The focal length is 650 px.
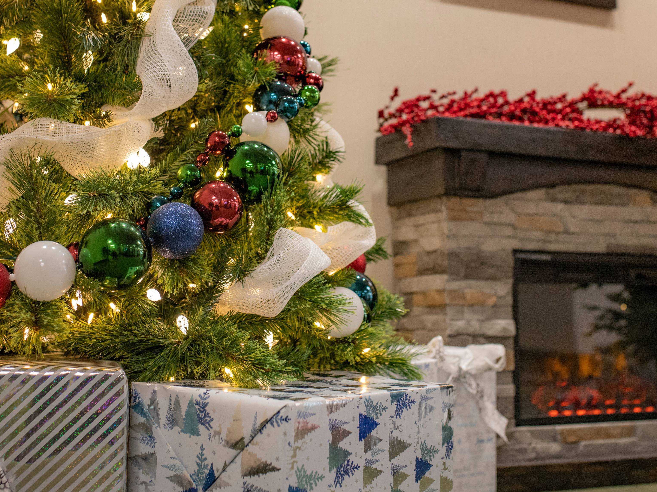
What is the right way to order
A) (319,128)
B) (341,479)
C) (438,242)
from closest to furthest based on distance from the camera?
(341,479) < (319,128) < (438,242)

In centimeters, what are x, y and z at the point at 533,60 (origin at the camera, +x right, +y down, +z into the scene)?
(71, -65, 231)

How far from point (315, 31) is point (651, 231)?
1.22m

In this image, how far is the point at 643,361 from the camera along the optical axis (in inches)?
83.3

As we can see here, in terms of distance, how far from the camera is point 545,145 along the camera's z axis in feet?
6.23

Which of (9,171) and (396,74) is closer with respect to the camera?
(9,171)

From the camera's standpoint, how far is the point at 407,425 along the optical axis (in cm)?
57

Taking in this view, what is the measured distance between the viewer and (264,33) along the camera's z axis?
87 cm

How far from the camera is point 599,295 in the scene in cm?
207

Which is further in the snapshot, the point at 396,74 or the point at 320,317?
the point at 396,74

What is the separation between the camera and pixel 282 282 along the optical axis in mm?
671

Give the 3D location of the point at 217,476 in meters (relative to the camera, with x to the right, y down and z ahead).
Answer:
(-0.09, 0.19, 0.54)

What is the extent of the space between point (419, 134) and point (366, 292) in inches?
41.8

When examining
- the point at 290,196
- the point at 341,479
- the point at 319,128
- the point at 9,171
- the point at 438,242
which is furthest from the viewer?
the point at 438,242

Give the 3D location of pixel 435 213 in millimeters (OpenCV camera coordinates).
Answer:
(304, -94, 1867)

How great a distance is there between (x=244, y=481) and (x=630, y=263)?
1.85 metres

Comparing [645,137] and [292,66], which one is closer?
[292,66]

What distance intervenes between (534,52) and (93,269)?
208cm

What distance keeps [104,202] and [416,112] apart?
1388 mm

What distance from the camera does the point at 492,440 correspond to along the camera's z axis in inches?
54.0

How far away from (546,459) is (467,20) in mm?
1427

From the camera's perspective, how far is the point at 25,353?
0.65 metres

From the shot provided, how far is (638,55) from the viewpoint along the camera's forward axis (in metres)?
2.44
